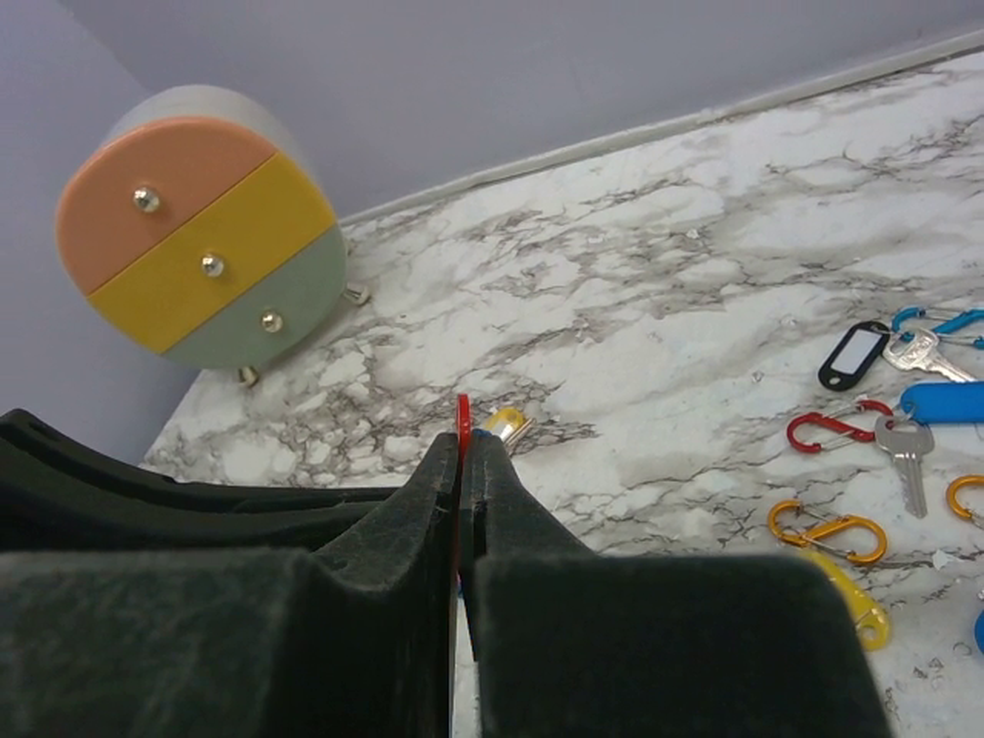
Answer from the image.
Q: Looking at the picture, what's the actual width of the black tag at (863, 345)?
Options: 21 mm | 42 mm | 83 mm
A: 21 mm
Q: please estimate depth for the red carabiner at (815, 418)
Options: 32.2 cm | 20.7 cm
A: 32.2 cm
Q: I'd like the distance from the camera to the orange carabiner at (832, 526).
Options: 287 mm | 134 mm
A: 287 mm
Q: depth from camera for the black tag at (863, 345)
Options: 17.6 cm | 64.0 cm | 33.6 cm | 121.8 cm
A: 33.6 cm
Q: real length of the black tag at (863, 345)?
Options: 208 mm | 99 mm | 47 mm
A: 47 mm
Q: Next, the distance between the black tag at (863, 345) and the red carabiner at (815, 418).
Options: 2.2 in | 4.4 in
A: 2.2 in
